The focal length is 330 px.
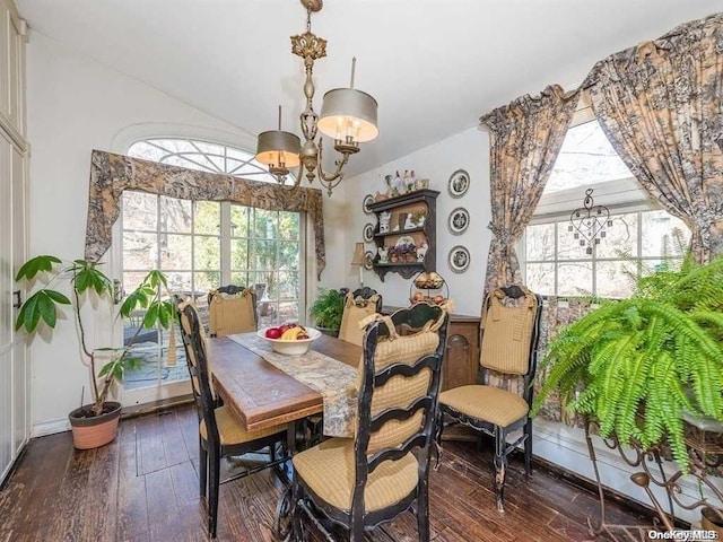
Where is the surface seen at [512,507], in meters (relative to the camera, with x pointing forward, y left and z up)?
(1.84, -0.85, -1.34)

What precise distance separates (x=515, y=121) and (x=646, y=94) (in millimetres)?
769

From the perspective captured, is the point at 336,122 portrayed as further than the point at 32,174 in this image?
No

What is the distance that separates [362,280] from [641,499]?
114 inches

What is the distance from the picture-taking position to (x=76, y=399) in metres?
2.79

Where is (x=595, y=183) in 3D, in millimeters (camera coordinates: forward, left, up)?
(2111, -1521, 568)

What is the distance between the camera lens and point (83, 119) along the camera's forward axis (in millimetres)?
2812

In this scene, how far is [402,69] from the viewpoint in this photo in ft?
7.92

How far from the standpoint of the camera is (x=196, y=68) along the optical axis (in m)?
2.80

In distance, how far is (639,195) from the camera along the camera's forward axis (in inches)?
75.2

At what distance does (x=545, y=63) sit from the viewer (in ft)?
6.93

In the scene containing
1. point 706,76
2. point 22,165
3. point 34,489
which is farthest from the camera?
point 22,165

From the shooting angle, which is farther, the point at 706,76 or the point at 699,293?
the point at 706,76

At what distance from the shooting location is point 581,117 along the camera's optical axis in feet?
7.04

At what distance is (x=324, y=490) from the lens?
1245 millimetres

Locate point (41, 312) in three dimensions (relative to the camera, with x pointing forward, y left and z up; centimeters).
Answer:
(228, 224, -29)

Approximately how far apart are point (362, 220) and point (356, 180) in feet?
1.88

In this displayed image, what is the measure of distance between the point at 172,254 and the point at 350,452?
9.08 ft

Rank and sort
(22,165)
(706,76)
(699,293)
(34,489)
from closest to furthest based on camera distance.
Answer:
(699,293) < (706,76) < (34,489) < (22,165)

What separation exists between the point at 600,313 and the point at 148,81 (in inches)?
157

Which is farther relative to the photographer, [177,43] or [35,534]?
[177,43]

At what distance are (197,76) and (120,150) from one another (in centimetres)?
98

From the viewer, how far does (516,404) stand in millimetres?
2014
